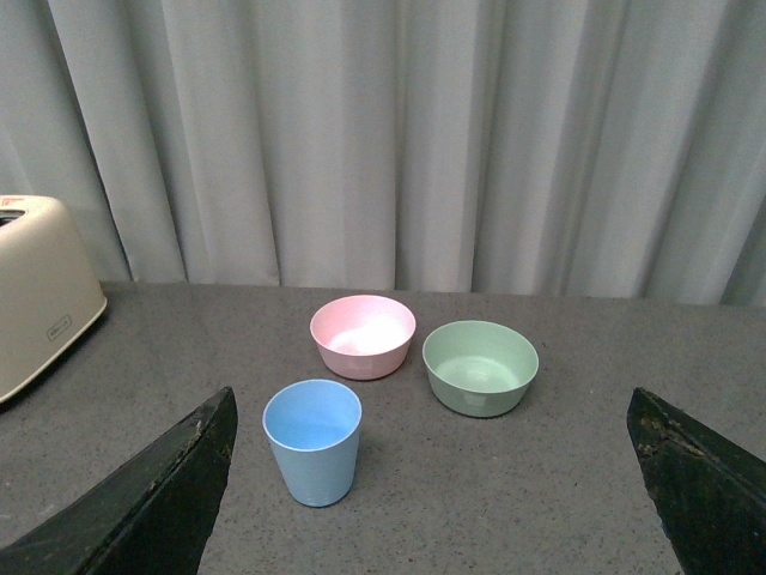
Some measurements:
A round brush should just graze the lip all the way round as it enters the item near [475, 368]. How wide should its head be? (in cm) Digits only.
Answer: 11.2
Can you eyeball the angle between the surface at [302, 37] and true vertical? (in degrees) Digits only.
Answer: 4
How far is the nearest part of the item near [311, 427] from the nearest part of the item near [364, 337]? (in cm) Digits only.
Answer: 8.9
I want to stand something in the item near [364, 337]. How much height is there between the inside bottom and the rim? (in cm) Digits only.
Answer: 4.3
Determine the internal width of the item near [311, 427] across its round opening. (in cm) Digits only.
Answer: 7.3
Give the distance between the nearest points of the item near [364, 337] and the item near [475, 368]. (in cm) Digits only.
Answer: 1.7
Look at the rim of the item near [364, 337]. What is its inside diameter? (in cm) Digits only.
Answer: 11.7
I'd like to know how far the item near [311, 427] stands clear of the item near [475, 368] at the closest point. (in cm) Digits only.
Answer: 10.5
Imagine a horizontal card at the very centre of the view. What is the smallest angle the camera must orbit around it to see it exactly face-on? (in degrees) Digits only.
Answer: 60
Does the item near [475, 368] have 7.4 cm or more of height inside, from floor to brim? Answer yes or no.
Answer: No.
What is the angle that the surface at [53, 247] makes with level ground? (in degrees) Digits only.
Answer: 87
